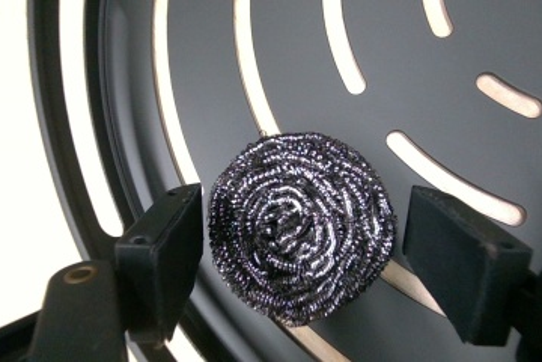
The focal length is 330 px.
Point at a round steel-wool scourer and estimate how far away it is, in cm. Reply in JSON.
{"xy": [300, 233], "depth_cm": 7.7}
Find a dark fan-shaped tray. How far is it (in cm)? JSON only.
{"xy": [419, 68], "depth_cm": 13.2}
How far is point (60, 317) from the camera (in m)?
0.052
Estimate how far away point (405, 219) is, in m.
0.119
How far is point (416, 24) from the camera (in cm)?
13.4
